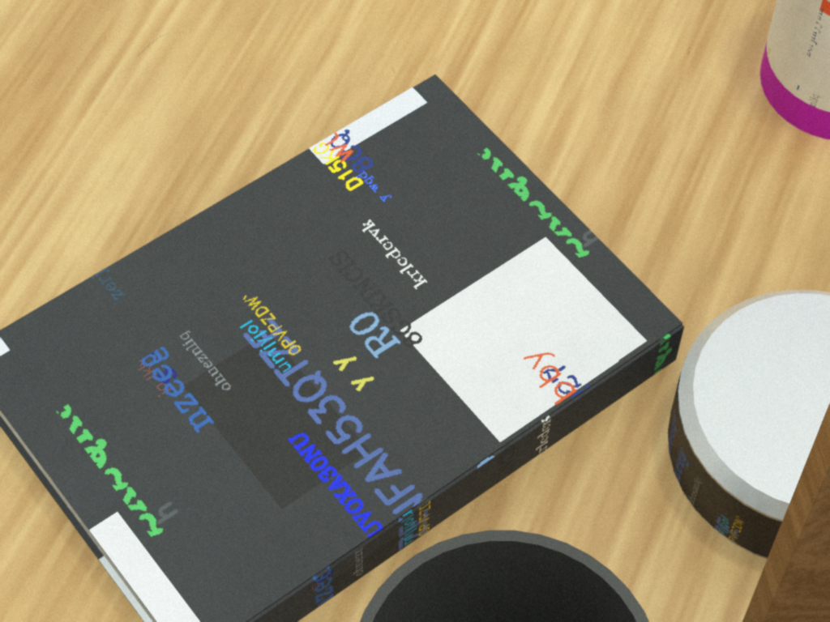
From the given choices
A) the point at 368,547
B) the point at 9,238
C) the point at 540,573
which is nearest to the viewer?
the point at 540,573

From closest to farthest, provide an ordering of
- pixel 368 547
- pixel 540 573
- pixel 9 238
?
pixel 540 573, pixel 368 547, pixel 9 238

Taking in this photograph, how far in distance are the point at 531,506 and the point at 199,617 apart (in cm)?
11.3

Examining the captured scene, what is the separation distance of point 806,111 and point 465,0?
13.6cm

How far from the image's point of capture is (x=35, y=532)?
0.578 meters

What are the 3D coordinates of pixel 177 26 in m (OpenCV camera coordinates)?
(-0.089, -0.107, 0.692)

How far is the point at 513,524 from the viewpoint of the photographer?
0.581 metres

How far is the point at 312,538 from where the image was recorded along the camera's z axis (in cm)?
55.4

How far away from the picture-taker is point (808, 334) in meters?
0.579

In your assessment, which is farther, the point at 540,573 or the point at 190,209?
the point at 190,209

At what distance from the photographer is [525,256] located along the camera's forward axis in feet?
2.002

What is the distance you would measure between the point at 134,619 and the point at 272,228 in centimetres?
13.8

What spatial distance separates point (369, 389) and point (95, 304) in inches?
3.72

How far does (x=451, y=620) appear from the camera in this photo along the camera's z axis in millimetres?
492

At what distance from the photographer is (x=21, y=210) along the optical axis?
2.117 ft

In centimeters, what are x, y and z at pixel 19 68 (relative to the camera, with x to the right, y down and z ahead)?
(-14.6, -8.9, 68.0)

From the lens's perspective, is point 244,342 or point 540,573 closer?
point 540,573

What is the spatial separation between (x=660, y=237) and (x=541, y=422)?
9.9cm

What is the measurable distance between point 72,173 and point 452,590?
24.9 centimetres

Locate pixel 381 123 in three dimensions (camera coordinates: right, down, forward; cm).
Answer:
(-1.2, -6.5, 64.0)

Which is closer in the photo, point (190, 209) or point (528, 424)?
point (528, 424)

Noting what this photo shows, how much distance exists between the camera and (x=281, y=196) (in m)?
0.623

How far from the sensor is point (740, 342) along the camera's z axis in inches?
22.74
